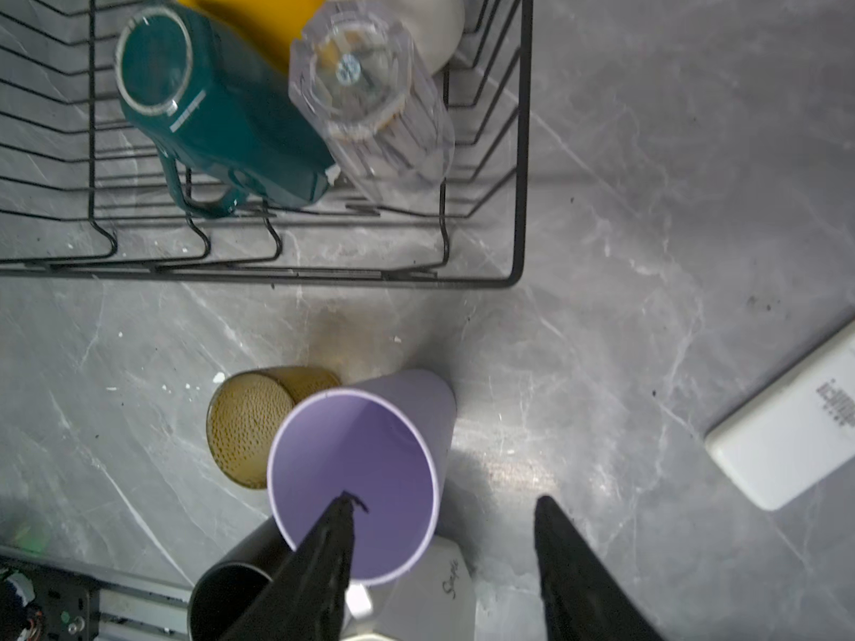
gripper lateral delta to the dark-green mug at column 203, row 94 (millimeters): left 111
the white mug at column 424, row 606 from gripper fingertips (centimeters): 16
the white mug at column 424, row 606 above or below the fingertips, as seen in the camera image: below
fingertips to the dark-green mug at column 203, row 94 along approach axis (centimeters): 14
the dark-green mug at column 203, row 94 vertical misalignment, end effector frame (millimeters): up 96
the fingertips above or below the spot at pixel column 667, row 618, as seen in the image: above
